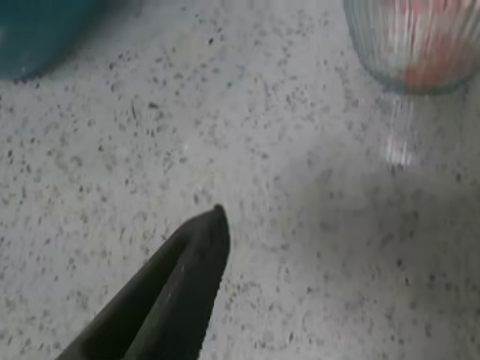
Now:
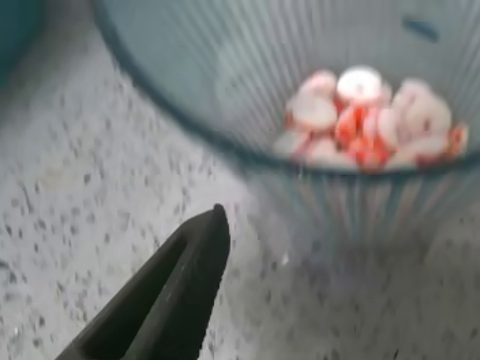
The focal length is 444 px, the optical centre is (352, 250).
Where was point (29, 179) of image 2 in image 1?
[167, 42]
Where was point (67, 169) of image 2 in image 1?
[195, 32]
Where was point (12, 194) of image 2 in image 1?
[156, 53]
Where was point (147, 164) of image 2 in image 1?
[257, 28]
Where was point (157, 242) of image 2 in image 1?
[266, 87]
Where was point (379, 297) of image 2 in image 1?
[432, 125]
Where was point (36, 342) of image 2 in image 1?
[182, 160]
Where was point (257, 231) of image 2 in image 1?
[340, 78]
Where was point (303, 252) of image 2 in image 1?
[375, 93]
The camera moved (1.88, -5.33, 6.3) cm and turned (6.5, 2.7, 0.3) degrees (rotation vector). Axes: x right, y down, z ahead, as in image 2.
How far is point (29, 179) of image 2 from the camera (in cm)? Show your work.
Same point in image 1: (167, 42)
Lens distortion: too large to triangulate
Depth by eye ≈ 17.2 cm
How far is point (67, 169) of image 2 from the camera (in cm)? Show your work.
Same point in image 1: (195, 32)
Lens distortion: small
Without the rotation = (195, 32) rotated by (-6.5, -2.7, -0.3) degrees = (178, 89)
Shift in x = 178 - 67 = 111 px
Pixels from centre = 178 - 352 = -174 px
Depth = (focal length · move right - pixels from centre · move ahead) / shift = (444 · 1.88 - (-174) · 6.3) / 111 = (834.72 - (-1096.2)) / 111 = 1930.92 / 111 = 17.4 cm
